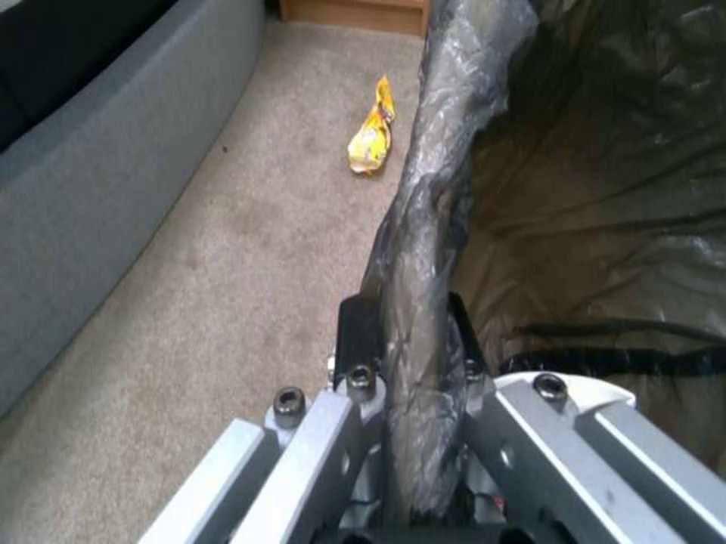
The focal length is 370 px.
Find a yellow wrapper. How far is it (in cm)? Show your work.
Pixel: (369, 146)
Opposite edges: (357, 171), (392, 97)
Size in pixels = sqrt((392 - 357)^2 + (171 - 97)^2) = 82 px
Physical size ≈ 16.0 cm
Depth = focal length * physical size / size in pixels = 370 * 16.0 / 82 = 72.2 cm
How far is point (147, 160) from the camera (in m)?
0.554
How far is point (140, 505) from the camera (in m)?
0.415
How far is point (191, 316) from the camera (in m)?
0.540
